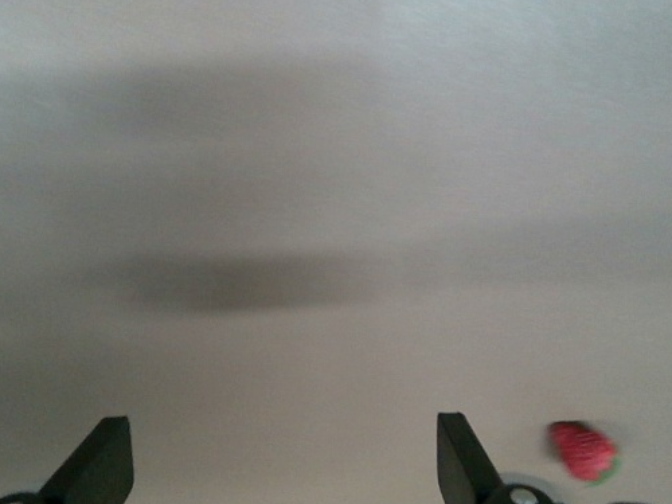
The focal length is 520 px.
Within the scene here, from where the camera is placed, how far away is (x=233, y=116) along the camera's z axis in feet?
0.828

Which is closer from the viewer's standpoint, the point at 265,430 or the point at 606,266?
the point at 606,266

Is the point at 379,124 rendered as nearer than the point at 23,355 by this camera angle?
Yes

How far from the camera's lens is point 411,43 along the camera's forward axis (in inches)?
9.48

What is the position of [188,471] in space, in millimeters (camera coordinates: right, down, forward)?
(-96, 143, 340)

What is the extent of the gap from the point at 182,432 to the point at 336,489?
4.27 inches

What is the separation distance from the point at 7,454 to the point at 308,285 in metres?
0.232

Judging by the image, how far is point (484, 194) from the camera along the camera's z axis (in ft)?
0.885

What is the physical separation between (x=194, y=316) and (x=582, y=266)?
8.56 inches

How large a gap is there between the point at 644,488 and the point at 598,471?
68 millimetres

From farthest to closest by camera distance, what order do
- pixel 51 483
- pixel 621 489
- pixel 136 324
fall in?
pixel 621 489 → pixel 136 324 → pixel 51 483

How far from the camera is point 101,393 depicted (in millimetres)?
315

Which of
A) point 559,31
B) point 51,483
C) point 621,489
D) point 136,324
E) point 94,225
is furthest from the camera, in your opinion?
point 621,489

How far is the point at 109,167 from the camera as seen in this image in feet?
0.857

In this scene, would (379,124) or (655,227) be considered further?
(655,227)

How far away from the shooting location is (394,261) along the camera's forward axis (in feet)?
0.931

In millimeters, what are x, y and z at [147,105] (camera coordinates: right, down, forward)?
(-93, -72, 250)

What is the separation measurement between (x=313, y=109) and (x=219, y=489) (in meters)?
0.255

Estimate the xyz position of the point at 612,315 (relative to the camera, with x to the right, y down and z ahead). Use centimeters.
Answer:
(15.6, 3.6, 30.0)

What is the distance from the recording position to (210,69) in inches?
9.59

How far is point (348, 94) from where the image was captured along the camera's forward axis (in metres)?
0.249

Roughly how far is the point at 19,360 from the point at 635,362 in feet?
1.200

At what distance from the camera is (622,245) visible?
11.12 inches
